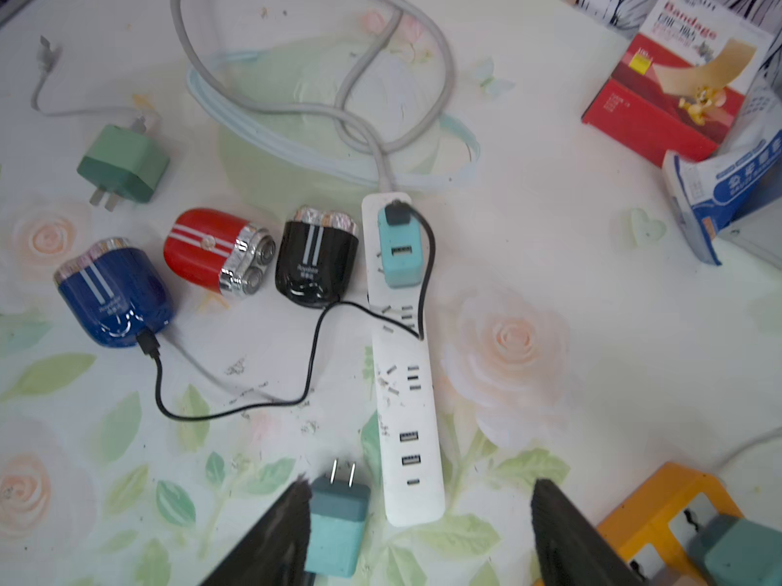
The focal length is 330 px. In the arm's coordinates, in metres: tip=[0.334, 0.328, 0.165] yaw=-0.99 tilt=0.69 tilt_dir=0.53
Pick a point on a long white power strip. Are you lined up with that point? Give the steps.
Long white power strip: at (407, 396)
Spot straight below the gripper: (414, 432)
Error right in the image ≈ -0.006 m
Error up in the image ≈ 0.022 m
Image right, in the arm's axes = (cos(yaw), sin(yaw)) = (cos(-0.99), sin(-0.99)) = (0.549, -0.836)
Image up, in the arm's axes = (-sin(yaw), cos(yaw)) = (0.836, 0.549)
Move = error right · image right + error up · image up = -0.006 · (0.549, -0.836) + 0.022 · (0.836, 0.549) = (0.015, 0.017) m
New position = tip + move = (0.334, 0.328) + (0.015, 0.017) = (0.349, 0.345) m
Distance to move = √(0.015² + 0.017²) = 0.023 m
Lined up (within 0.02 m)? 0.023 ≥ 0.02, so no
